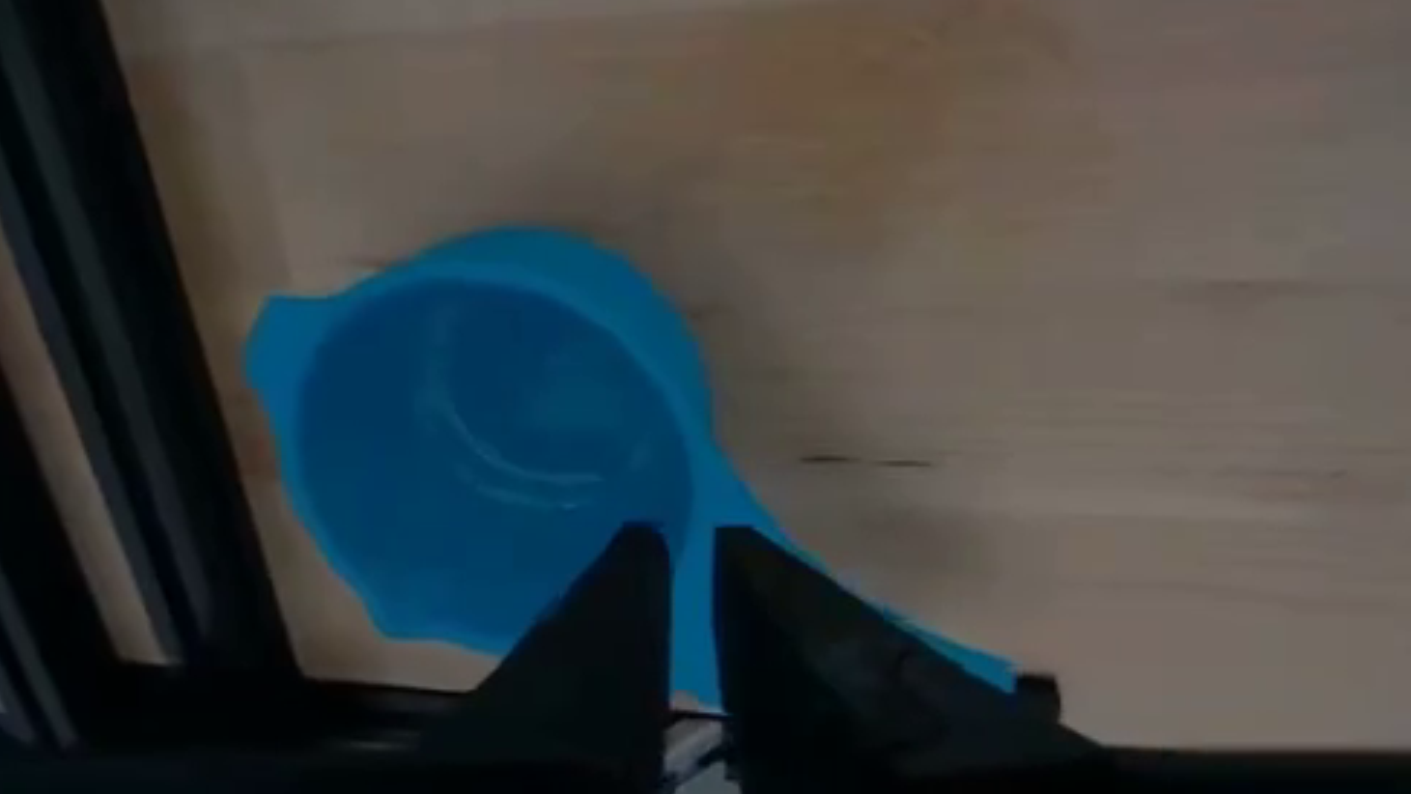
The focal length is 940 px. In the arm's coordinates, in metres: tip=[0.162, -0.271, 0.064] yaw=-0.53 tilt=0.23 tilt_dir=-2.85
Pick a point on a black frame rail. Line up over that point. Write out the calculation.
Black frame rail: at (73, 314)
Where the gripper would land: (731, 306)
Offset right in the picture: about -0.137 m
Offset up in the picture: about -0.008 m
Picture right, in the arm's axes = (cos(yaw), sin(yaw)) = (cos(-0.53), sin(-0.53)) = (0.863, -0.506)
Picture up, in the arm's axes = (-sin(yaw), cos(yaw)) = (0.506, 0.863)
Move = offset right * picture right + offset up * picture up = -0.137 * (0.863, -0.506) + (-0.008) * (0.506, 0.863) = (-0.122, 0.062) m
Target = tip + move = (0.162, -0.271) + (-0.122, 0.062) = (0.040, -0.209) m
Distance to move = sqrt((-0.122)^2 + 0.062^2) = 0.137 m
Lined up before moving (within 0.02 m)? 0.137 >= 0.02, so no
